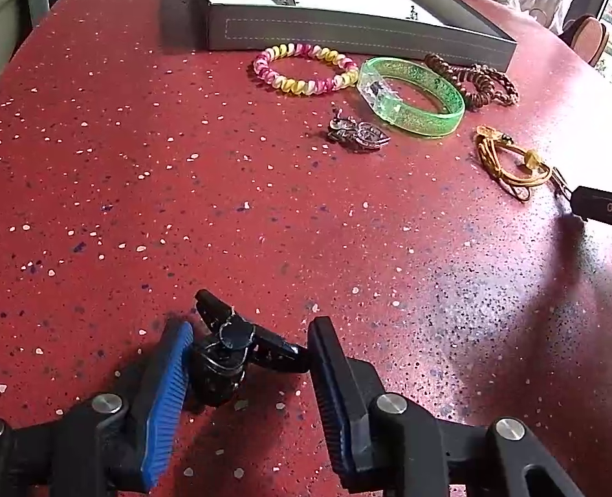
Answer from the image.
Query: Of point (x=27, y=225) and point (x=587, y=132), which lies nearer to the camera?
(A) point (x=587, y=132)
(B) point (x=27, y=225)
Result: (B) point (x=27, y=225)
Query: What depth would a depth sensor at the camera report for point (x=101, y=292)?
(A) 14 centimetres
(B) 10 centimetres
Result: (A) 14 centimetres
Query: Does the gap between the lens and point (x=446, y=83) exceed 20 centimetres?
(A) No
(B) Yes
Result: (B) Yes
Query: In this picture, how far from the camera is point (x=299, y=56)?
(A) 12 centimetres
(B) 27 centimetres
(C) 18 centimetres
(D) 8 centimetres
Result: (B) 27 centimetres
